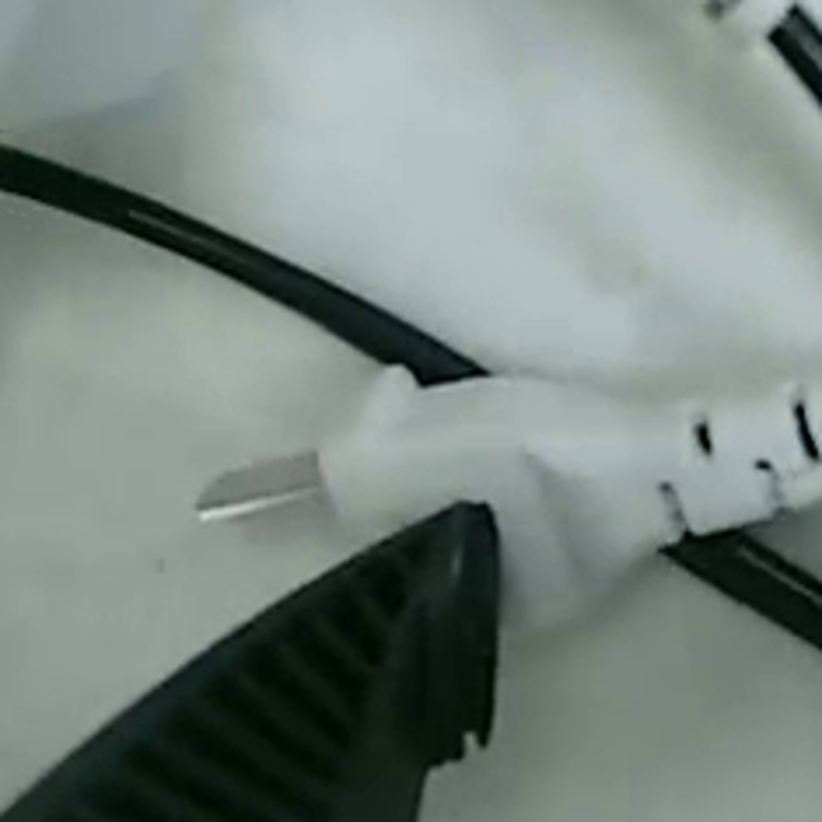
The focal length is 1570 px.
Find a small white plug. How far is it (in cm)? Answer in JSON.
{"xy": [592, 480], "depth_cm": 12.9}
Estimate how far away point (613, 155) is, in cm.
12.6
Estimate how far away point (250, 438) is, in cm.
14.0
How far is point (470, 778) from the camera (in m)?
0.146
